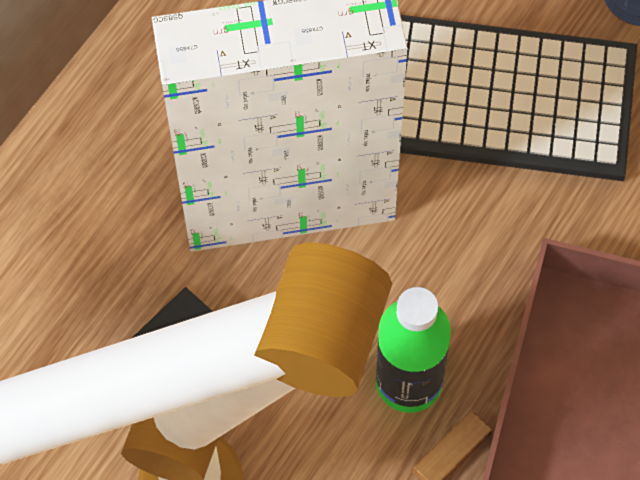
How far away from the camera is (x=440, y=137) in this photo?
1.646 m

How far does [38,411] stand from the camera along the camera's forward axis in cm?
112.6

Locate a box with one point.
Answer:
(283, 116)

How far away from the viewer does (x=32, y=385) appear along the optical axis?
1133 millimetres

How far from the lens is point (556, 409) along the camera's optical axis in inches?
61.37

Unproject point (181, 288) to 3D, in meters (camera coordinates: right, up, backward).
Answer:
(-0.116, -0.040, -1.607)

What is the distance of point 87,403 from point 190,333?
0.074 metres

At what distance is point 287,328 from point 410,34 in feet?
2.177

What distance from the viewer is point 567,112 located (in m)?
1.652

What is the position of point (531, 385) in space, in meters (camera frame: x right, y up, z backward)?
(0.172, -0.118, -1.567)

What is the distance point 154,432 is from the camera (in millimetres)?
1349

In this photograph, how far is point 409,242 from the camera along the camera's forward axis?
1.622 meters

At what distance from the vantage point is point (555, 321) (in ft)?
5.215

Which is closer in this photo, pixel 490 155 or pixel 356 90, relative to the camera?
pixel 356 90

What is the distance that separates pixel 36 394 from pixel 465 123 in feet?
2.061

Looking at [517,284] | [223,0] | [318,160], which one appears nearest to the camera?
[318,160]

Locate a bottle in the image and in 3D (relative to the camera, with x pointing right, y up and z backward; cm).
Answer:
(412, 351), at (7.0, -8.4, -144.7)

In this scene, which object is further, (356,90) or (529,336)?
(529,336)

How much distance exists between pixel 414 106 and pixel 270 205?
176 millimetres
